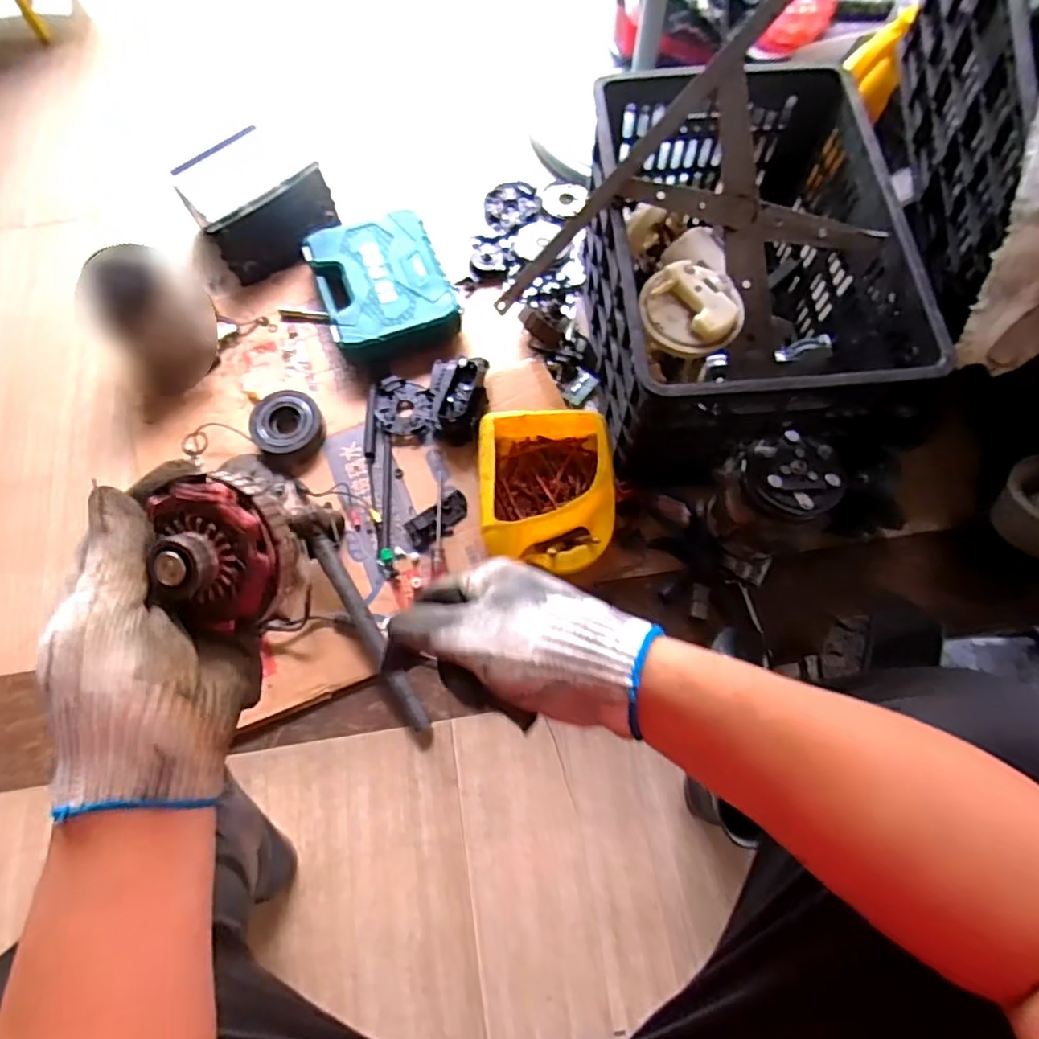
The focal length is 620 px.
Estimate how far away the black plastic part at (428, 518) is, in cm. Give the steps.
Edge pixels: (409, 541), (466, 499)
Actual span ≈ 9.9 cm
Apparent span = √((466 − 409)² + (541 − 499)²) = 71 px
Distance = focal length × actual span ÷ apparent span = 620 × 9.9 ÷ 71 = 86.5 cm
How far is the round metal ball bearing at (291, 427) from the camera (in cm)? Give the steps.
Edge pixels: (248, 424), (324, 424)
Actual span ≈ 11.4 cm
Apparent span = 324 − 248 = 76 px
Distance = focal length × actual span ÷ apparent span = 620 × 11.4 ÷ 76 = 93.0 cm
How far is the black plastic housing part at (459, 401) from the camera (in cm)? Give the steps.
Edge pixels: (460, 357), (460, 445)
Actual span ≈ 12.8 cm
Apparent span = 445 − 357 = 88 px
Distance = focal length × actual span ÷ apparent span = 620 × 12.8 ÷ 88 = 90.2 cm
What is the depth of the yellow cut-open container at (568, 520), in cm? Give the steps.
Edge pixels: (552, 410), (553, 574)
Actual span ≈ 22.3 cm
Apparent span = √((553 − 552)² + (574 − 410)²) = 164 px
Distance = focal length × actual span ÷ apparent span = 620 × 22.3 ÷ 164 = 84.3 cm
